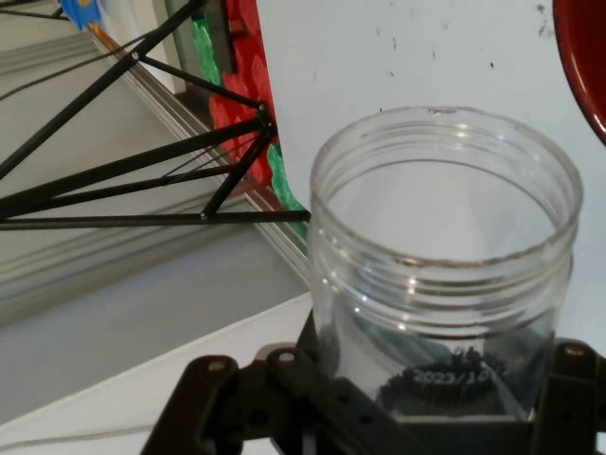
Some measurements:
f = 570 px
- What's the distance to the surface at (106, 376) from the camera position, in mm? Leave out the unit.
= 804
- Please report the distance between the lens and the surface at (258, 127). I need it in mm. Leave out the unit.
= 874
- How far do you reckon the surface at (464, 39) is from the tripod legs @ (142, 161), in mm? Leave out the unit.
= 552
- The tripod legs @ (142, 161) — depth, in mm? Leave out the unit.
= 815
